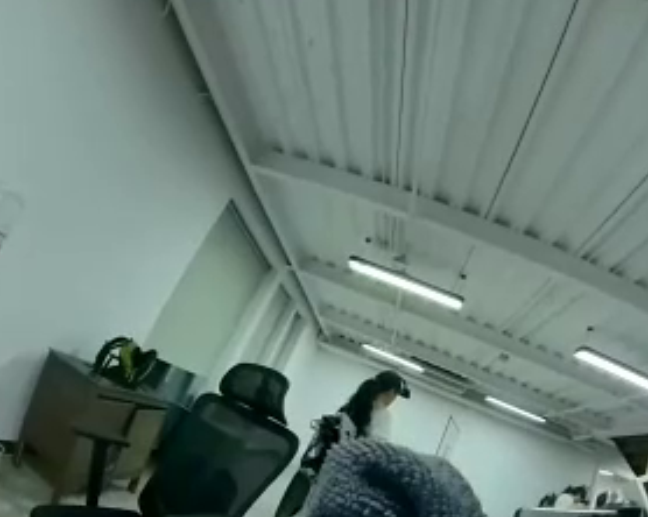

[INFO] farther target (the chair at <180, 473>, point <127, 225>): point <127, 225>
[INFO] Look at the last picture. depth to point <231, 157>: 3.2m
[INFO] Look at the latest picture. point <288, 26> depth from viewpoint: 2.1m
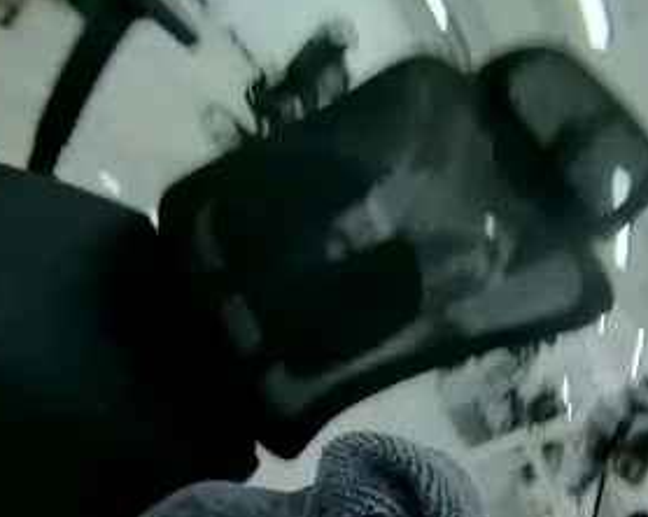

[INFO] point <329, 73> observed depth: 2.2m
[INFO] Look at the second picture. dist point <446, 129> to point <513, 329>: 0.3m
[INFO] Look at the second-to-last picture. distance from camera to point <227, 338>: 4.3m
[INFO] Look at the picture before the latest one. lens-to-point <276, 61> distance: 2.4m
